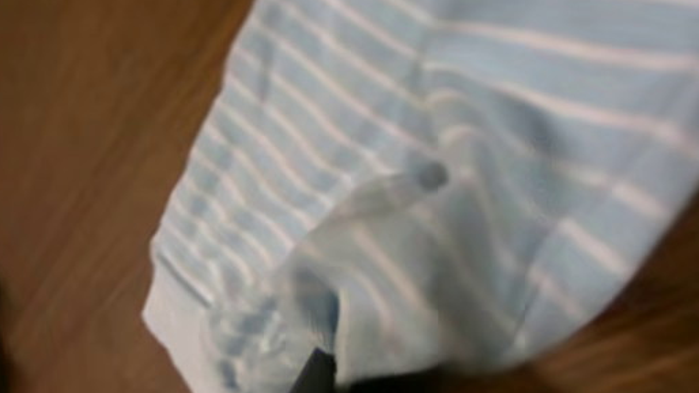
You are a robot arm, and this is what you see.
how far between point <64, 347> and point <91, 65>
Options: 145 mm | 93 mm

145 mm

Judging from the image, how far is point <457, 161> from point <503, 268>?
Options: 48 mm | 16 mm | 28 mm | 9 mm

28 mm

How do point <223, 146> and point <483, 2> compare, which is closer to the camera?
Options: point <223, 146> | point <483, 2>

point <483, 2>

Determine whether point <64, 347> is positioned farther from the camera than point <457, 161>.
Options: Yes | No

Yes

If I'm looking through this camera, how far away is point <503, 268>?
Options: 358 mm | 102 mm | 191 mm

102 mm

